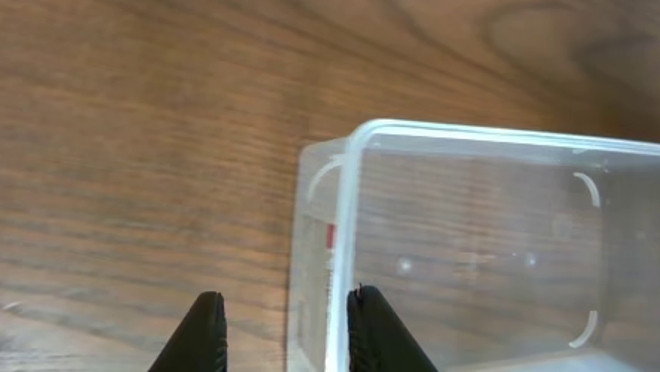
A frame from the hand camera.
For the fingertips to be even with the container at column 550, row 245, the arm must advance 0.251 m.
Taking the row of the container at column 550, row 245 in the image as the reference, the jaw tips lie below it.
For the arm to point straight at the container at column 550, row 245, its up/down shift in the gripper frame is 0.182 m down.
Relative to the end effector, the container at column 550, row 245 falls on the right.
